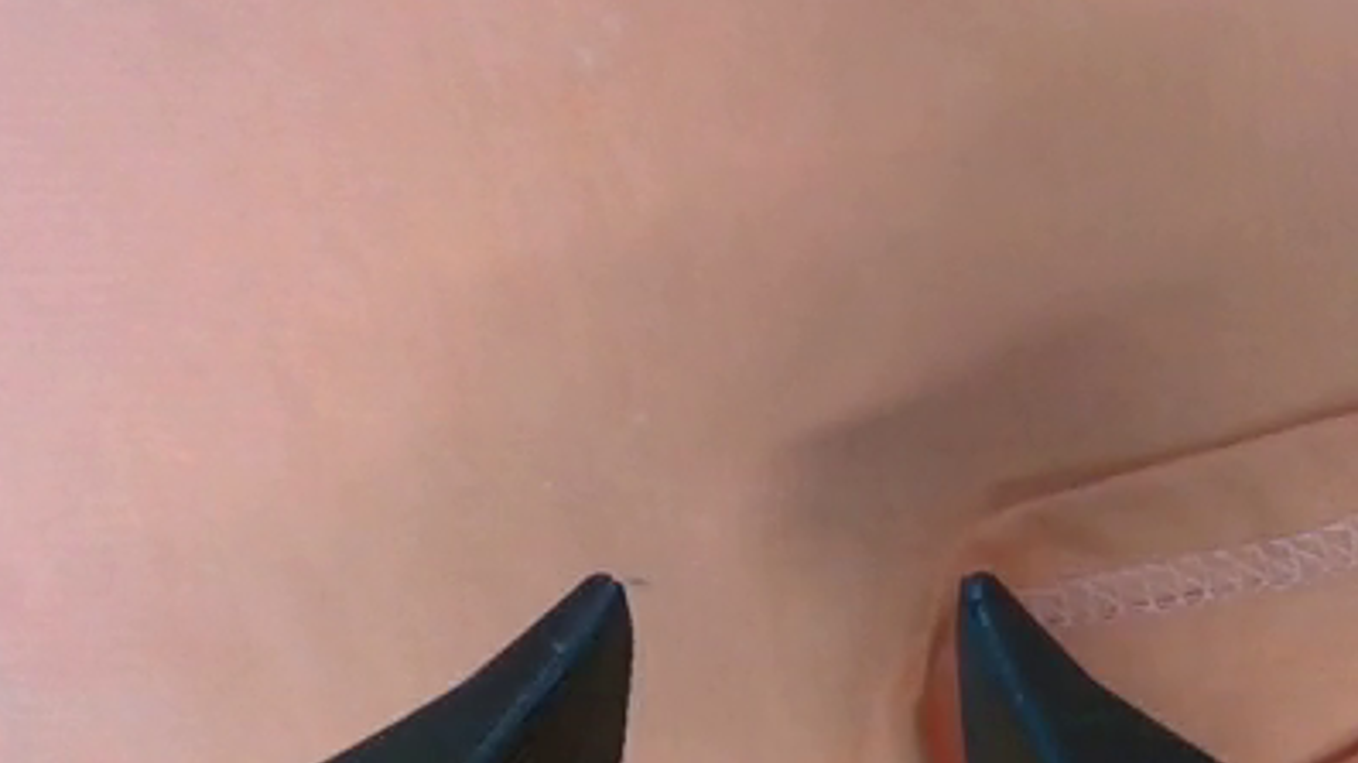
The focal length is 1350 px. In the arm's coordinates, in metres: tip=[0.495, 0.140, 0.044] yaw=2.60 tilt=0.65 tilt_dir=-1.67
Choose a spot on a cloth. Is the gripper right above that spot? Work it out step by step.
Cloth: at (1222, 121)
Where the gripper would land: (854, 525)
Gap right in the image ≈ 0.043 m
Gap up in the image ≈ 0.051 m
Image right, in the arm's axes = (cos(yaw), sin(yaw)) = (cos(2.60), sin(2.60)) = (-0.857, 0.516)
Image up, in the arm's axes = (-sin(yaw), cos(yaw)) = (-0.516, -0.857)
Move = gap right × image right + gap up × image up = 0.043 × (-0.857, 0.516) + 0.051 × (-0.516, -0.857) = (-0.063, -0.022) m
Target = tip + move = (0.495, 0.140) + (-0.063, -0.022) = (0.432, 0.118) m
Distance to move = √((-0.063)² + (-0.022)²) = 0.067 m
Lined up (within 0.02 m)? 0.067 ≥ 0.02, so no
